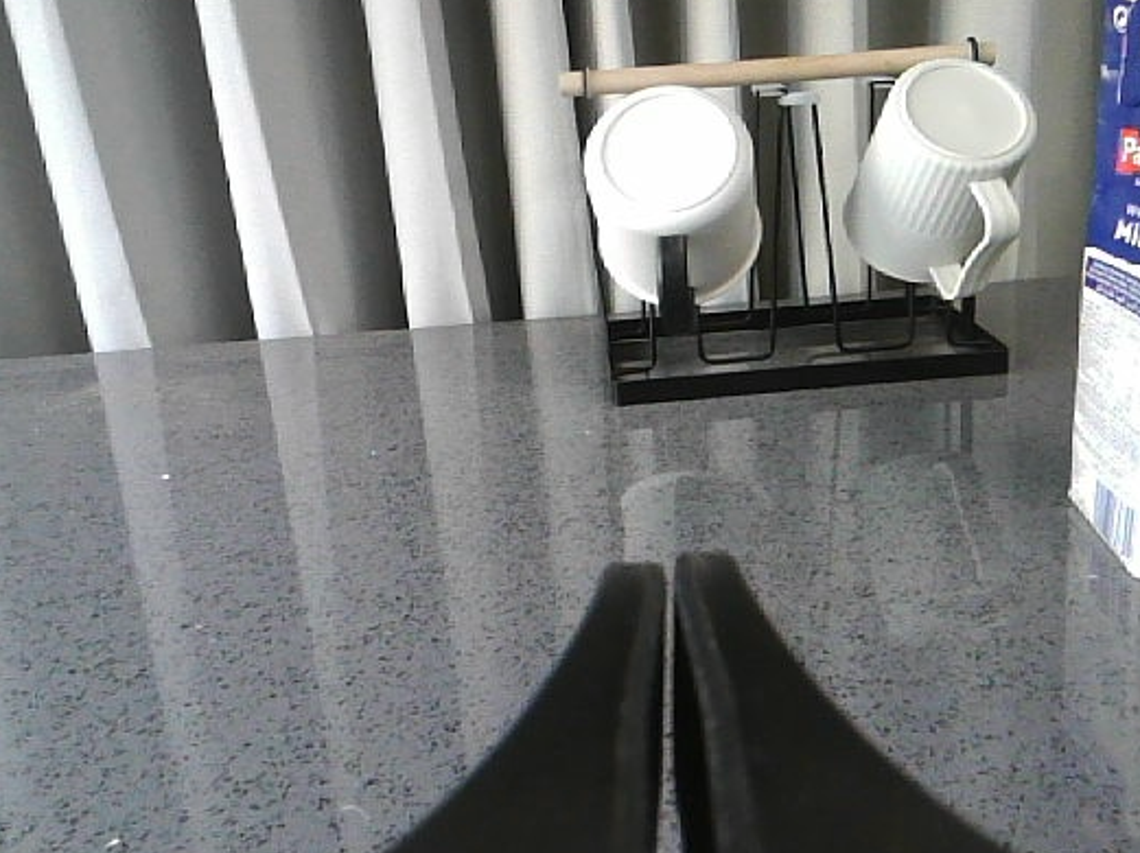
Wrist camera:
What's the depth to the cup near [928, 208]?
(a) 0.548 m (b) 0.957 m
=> a
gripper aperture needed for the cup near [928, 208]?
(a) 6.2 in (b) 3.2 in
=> b
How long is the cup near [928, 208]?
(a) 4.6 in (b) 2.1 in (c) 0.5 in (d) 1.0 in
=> a
